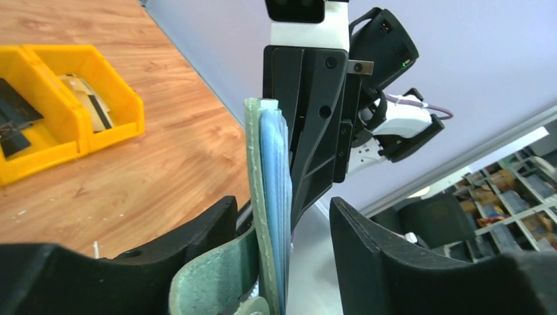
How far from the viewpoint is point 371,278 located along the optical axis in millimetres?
76

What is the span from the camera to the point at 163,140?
2.060ft

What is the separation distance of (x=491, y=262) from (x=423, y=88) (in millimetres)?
831

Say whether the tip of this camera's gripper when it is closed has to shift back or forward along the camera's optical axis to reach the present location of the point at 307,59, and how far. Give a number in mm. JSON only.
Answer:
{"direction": "forward", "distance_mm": 31}

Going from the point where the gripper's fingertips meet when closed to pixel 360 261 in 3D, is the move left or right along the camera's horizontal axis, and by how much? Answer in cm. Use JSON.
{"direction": "right", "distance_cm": 2.4}

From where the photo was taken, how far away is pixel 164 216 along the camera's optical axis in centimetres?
52.8

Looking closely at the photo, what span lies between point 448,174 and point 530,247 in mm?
4423

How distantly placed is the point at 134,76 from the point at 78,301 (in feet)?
2.436

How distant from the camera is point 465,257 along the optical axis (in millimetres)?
4356

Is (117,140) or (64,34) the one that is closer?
(117,140)

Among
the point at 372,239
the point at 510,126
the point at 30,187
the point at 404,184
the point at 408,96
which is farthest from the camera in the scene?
the point at 404,184

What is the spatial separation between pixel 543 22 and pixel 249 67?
29.49 inches

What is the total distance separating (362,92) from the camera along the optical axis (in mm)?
283

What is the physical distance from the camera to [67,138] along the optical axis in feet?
1.462

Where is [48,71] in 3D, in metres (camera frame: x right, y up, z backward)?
(-0.360, 0.137, -0.429)

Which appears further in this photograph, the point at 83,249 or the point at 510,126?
the point at 510,126

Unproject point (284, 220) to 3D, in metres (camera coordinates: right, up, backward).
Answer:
(0.000, -0.022, -0.105)

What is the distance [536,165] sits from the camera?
189.50 inches

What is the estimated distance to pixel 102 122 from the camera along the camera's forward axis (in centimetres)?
51.9

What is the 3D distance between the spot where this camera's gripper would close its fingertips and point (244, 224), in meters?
0.522

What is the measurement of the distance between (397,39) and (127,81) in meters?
0.614

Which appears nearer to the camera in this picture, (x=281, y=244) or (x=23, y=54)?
(x=281, y=244)

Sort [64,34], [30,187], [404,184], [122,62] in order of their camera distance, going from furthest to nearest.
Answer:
[404,184]
[122,62]
[64,34]
[30,187]

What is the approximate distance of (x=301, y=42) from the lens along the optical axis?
18.0 centimetres

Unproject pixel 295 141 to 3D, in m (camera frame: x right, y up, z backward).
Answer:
(0.008, 0.012, -0.182)

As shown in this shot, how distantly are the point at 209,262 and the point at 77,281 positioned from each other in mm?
43

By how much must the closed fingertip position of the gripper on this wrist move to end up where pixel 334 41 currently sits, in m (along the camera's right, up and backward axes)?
(0.032, 0.093, -0.028)
